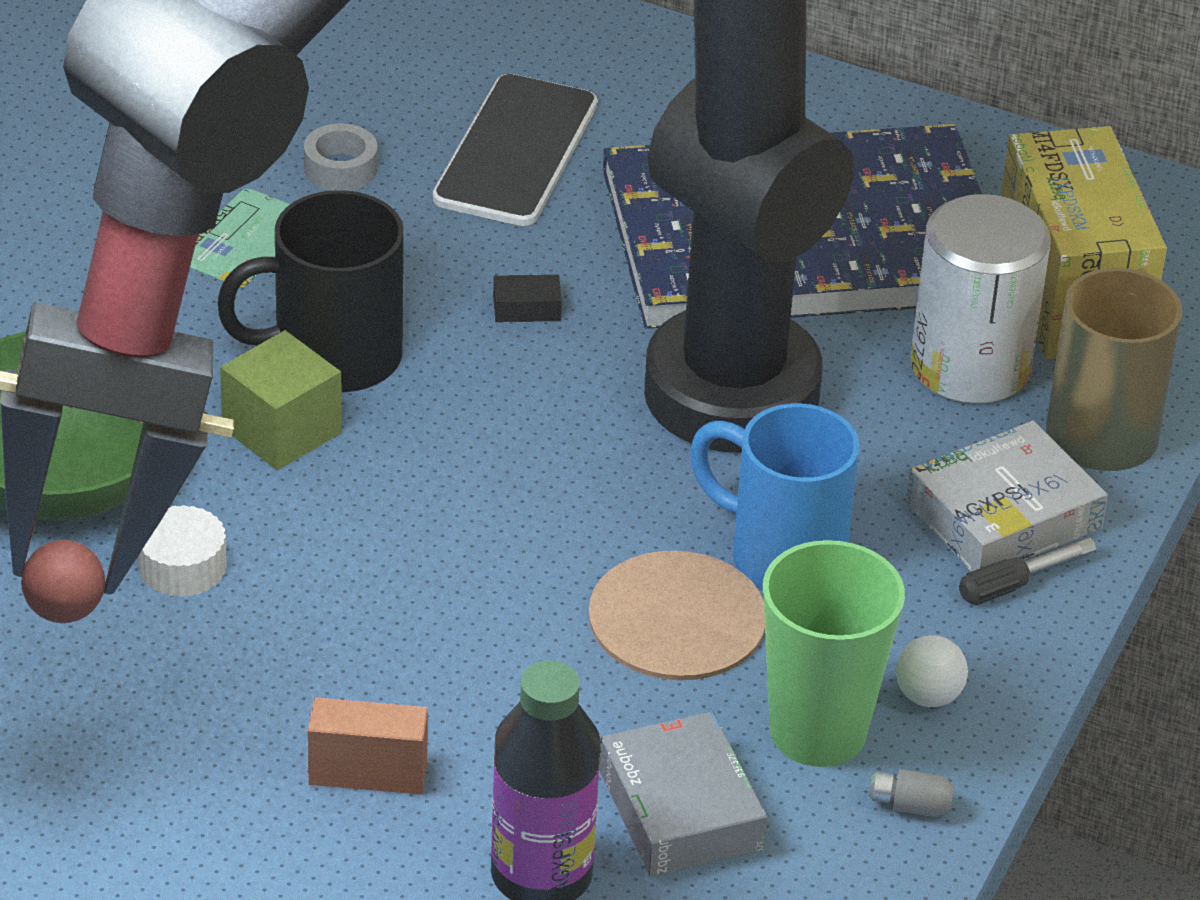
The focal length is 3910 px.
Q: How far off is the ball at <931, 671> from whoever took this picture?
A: 7 ft
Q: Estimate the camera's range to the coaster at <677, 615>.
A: 7 ft
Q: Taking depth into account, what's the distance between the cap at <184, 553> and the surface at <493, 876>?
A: 1 ft
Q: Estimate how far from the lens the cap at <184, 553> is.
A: 7 ft
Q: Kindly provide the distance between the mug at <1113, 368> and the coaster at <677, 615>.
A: 1 ft
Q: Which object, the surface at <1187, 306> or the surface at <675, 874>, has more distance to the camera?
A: The surface at <1187, 306>
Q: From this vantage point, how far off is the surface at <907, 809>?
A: 7 ft
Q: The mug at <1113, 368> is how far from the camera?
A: 7 ft
